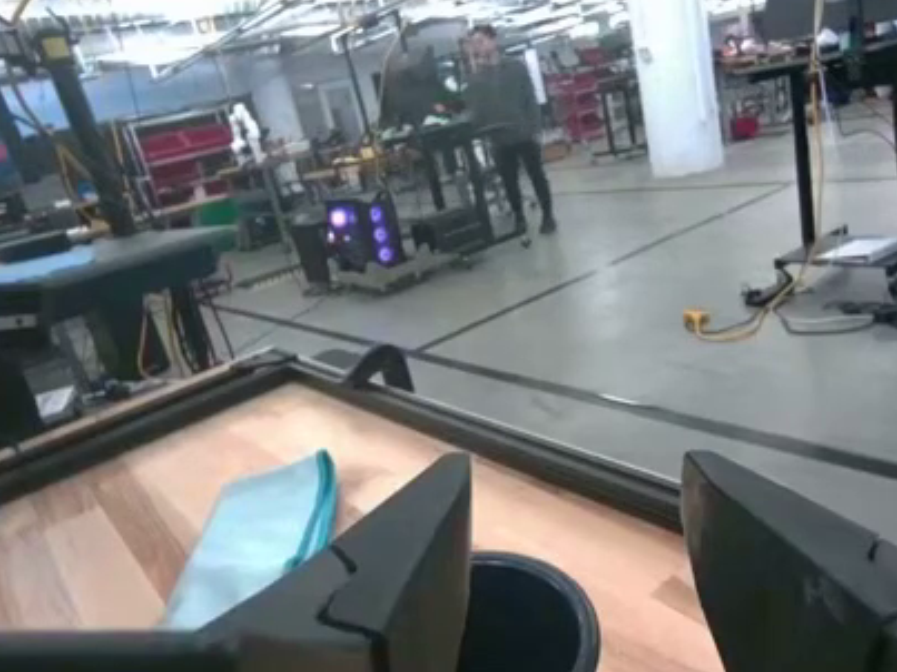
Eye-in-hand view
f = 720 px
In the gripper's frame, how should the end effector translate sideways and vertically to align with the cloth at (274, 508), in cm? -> Left: 17.5 centimetres, then down: 22.4 centimetres
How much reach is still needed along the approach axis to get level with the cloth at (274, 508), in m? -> 0.341 metres
